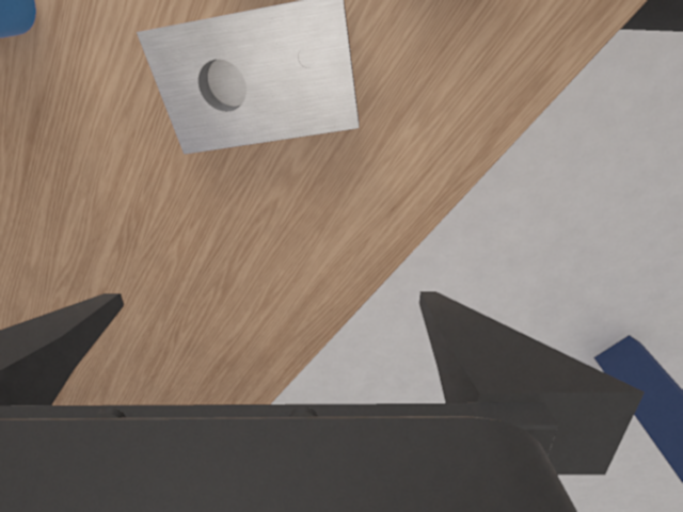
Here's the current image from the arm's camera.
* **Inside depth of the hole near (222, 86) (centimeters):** 2.9
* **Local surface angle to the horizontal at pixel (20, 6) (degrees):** 87
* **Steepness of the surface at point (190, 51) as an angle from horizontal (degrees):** 0
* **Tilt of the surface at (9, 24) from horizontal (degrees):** 87
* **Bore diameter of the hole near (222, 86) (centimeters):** 4.7
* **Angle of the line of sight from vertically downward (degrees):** 33
